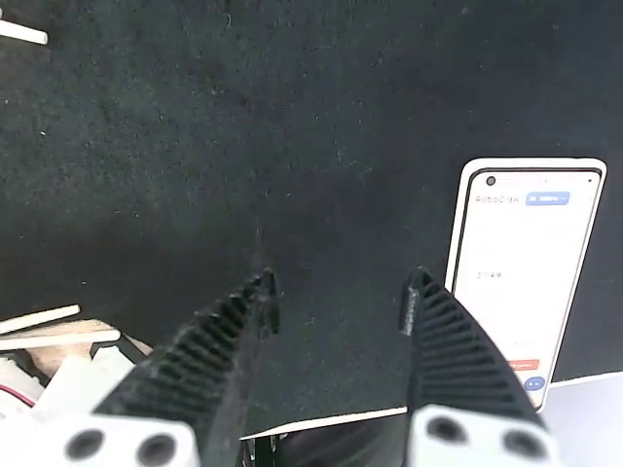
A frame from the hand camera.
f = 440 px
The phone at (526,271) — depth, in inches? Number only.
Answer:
10
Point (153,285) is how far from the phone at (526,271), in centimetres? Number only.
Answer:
22
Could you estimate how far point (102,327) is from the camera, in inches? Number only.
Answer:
10
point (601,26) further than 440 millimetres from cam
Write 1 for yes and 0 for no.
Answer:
0
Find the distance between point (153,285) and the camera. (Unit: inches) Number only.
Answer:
10
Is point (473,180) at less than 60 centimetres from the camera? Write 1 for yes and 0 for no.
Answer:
1
